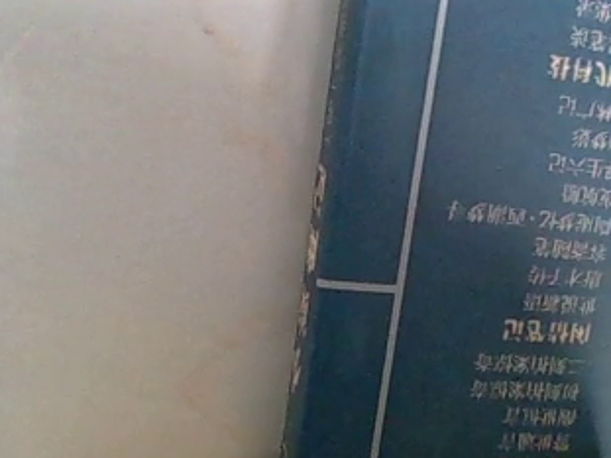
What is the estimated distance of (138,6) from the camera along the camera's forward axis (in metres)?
0.080

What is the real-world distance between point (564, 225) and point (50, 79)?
5.5 centimetres

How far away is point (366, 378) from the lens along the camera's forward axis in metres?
0.082

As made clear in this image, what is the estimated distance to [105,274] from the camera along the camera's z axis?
0.283 ft

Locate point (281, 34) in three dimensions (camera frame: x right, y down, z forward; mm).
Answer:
(-2, -21, 83)

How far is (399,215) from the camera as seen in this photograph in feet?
0.259

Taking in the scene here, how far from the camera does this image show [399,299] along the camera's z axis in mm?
81

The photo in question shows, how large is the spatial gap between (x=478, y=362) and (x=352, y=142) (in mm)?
28

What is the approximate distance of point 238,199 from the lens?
8.7cm

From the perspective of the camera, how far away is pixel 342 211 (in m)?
0.078

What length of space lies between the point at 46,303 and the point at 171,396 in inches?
0.67

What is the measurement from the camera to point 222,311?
8.9cm

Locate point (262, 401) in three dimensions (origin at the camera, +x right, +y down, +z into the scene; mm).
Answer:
(-5, 20, 93)

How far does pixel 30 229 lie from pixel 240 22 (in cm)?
3.0

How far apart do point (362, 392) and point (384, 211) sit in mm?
19

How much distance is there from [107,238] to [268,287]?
1.8 cm

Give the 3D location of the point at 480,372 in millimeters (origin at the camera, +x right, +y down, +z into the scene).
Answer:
(19, 16, 83)

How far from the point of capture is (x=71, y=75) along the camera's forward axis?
8.1cm
